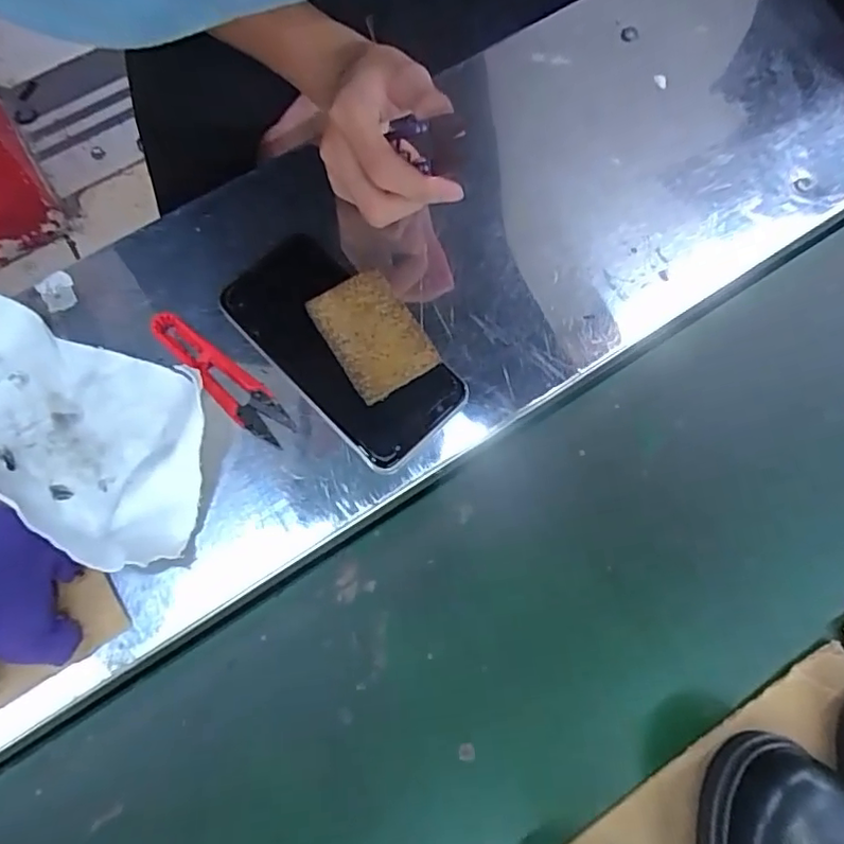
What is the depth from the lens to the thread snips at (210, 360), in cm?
35.1
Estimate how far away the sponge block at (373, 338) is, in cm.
35.6
